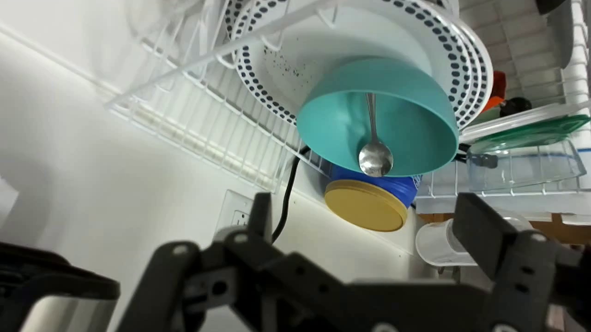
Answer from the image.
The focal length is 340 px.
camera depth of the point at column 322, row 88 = 13.1 inches
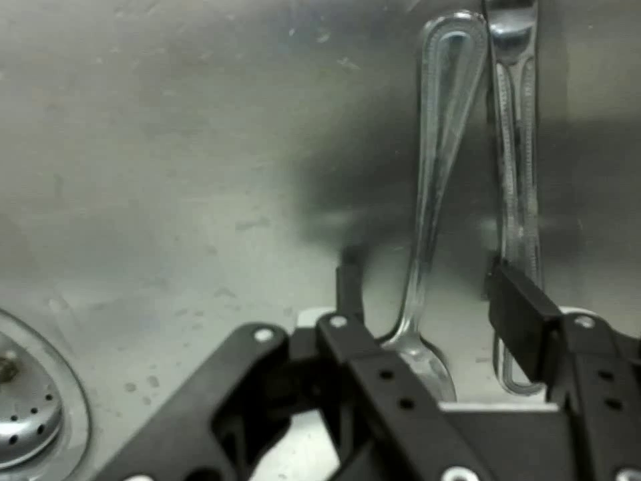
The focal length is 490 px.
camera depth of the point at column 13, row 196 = 6.9 inches
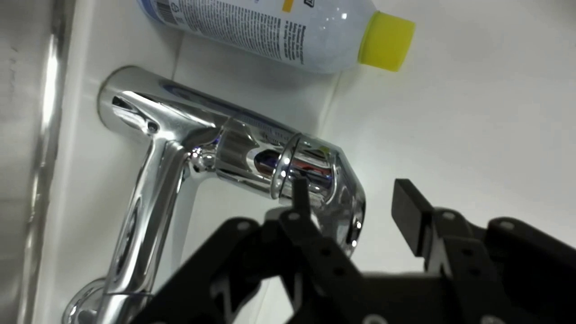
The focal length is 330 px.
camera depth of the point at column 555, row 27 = 9.1 inches
